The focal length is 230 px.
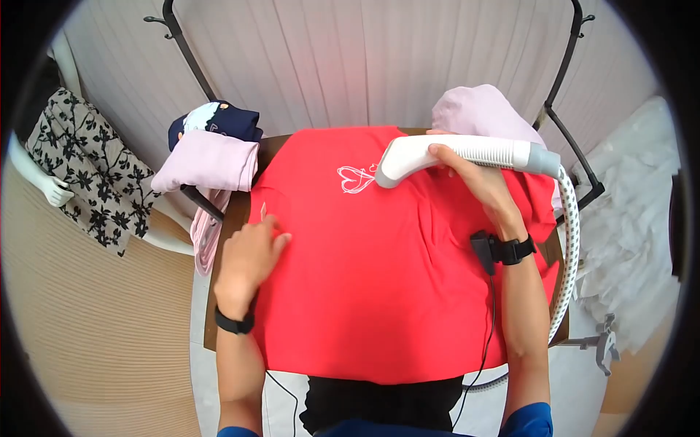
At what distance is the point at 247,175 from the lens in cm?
39.6

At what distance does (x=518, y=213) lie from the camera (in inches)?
9.02

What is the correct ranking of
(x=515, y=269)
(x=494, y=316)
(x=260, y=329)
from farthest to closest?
(x=260, y=329), (x=494, y=316), (x=515, y=269)

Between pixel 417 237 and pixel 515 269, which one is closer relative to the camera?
pixel 515 269

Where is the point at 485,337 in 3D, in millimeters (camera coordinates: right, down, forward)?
(244, 195, 294)

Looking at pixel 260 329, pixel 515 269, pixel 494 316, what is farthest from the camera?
pixel 260 329

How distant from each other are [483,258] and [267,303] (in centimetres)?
37.0

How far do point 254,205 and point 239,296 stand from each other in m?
0.250

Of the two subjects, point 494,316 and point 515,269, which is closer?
point 515,269

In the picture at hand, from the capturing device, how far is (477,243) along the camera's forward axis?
29.8 centimetres

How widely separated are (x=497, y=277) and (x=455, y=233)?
0.114 meters

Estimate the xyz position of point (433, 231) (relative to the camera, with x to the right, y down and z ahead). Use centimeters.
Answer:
(15.7, 1.2, 37.5)

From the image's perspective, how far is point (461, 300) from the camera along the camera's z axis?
327mm

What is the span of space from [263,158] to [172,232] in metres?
0.942

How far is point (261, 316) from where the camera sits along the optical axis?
0.358 m

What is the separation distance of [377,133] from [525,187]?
13.62 inches

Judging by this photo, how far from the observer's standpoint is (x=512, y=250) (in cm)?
23.7

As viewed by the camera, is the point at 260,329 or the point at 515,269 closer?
the point at 515,269

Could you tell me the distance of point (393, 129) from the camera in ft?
1.630

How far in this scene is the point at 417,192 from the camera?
409 millimetres

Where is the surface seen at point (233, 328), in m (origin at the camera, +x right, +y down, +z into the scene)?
(-0.146, 0.135, 0.246)

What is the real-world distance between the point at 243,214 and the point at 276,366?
31.5 centimetres

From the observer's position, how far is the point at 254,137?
1.492ft
